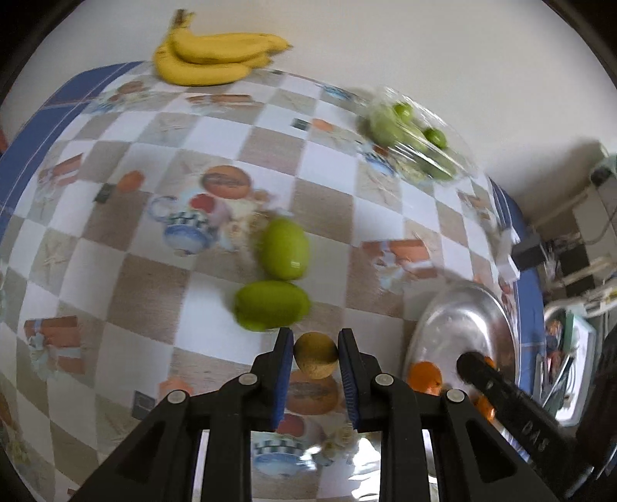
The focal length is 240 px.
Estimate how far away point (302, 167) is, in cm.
24.1
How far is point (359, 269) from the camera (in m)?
0.224
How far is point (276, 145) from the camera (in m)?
0.240
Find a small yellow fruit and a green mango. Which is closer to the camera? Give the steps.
Small yellow fruit: pixel (316, 353), depth ≈ 11.8 cm
Green mango: pixel (264, 306), depth ≈ 15.4 cm
Comparison: 11.8 < 15.4
Answer: small yellow fruit
